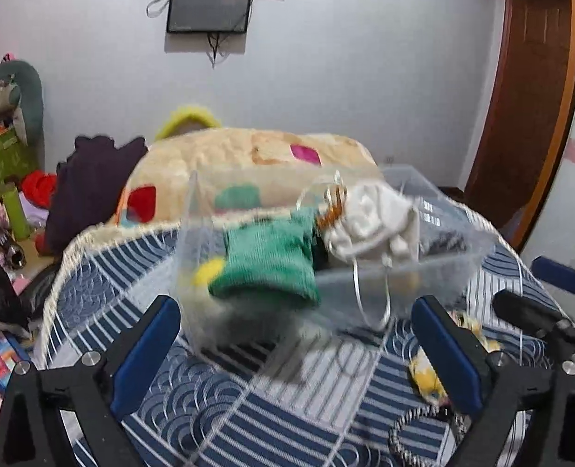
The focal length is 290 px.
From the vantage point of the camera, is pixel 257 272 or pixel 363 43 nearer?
pixel 257 272

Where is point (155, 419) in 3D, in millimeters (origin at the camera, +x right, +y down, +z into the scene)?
(-92, 130, 152)

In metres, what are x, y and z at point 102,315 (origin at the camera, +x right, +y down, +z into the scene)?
(-0.167, 0.076, 0.212)

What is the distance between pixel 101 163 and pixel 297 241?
658mm

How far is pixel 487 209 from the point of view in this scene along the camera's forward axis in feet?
6.084

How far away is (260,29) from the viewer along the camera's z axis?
1.171 meters

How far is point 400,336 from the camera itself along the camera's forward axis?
0.706 ft

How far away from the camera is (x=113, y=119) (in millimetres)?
1218

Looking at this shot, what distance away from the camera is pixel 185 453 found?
0.137 m

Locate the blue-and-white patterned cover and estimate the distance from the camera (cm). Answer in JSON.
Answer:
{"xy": [249, 405], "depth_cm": 17.1}

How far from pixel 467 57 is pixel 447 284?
7.166ft

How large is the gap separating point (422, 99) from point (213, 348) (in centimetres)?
197.8

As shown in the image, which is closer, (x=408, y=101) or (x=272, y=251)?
(x=272, y=251)

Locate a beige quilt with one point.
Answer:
(259, 159)

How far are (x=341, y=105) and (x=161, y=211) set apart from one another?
133.1 cm

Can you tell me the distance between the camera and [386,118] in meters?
1.645

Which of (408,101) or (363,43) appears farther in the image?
(408,101)

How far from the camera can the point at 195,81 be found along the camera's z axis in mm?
1249

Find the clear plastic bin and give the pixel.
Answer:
[430, 261]

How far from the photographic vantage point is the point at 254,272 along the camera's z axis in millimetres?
148

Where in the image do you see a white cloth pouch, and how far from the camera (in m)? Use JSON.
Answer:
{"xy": [370, 223], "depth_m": 0.214}
